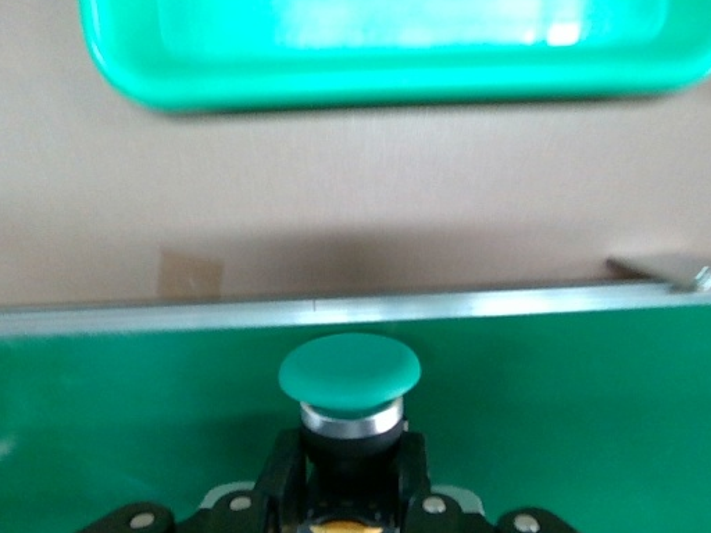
Input: Pixel <178, 357> or the green-capped button at <349, 368>, farther from camera?
Output: Pixel <178, 357> is more distant.
Input: i need the depth for pixel <453, 336>
No need to be exact.
Output: Estimated at 17 centimeters.
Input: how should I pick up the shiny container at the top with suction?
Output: Press the cup squarely onto a flat, smooth part of its base and check the seal before lifting.
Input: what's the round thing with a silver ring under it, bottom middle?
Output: It looks like a green suction cup on the end of the gripper.
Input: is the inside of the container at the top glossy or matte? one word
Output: Glossy
Input: What's the depth of pixel <195, 147> in this frame? No need to be exact.
Output: Roughly 24 centimeters.
Input: Does pixel <667, 435> lie beyond 31 centimeters of the camera? Reply YES or NO.
Output: NO
